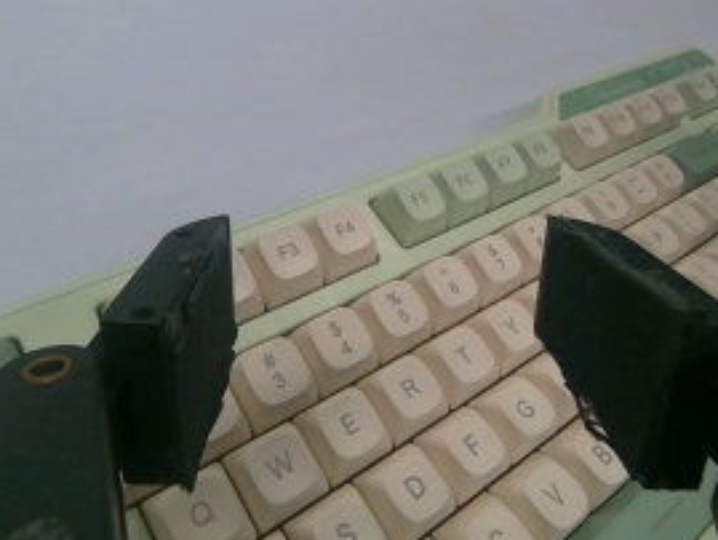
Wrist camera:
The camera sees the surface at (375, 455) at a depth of 135 mm.
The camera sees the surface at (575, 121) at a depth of 218 mm.
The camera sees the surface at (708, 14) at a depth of 411 mm.
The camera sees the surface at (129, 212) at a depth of 194 mm.
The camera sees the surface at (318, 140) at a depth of 239 mm.
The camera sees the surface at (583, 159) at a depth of 216 mm.
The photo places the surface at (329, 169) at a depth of 230 mm.
